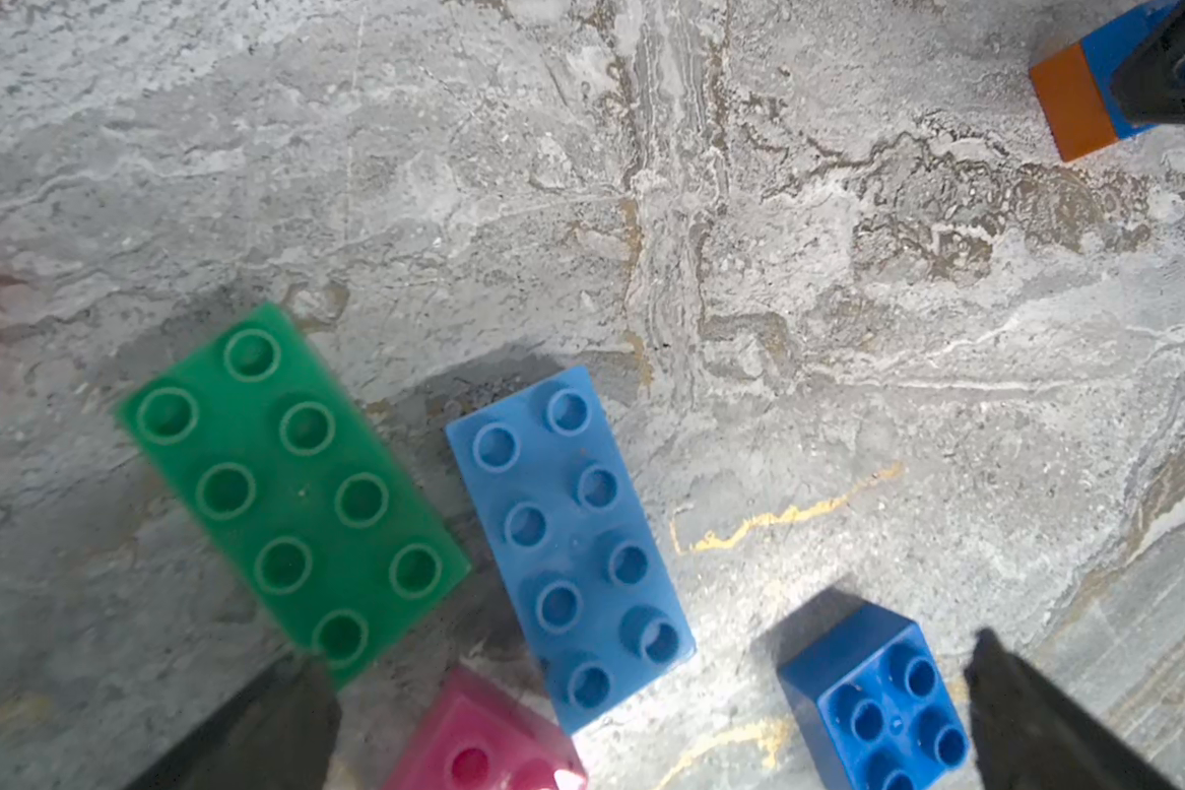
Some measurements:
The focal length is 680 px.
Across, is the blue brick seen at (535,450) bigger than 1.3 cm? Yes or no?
yes
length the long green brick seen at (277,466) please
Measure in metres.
0.062
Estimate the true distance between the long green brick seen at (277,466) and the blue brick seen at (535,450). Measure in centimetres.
4.8
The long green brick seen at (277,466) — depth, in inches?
5.0
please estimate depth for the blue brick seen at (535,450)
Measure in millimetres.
144
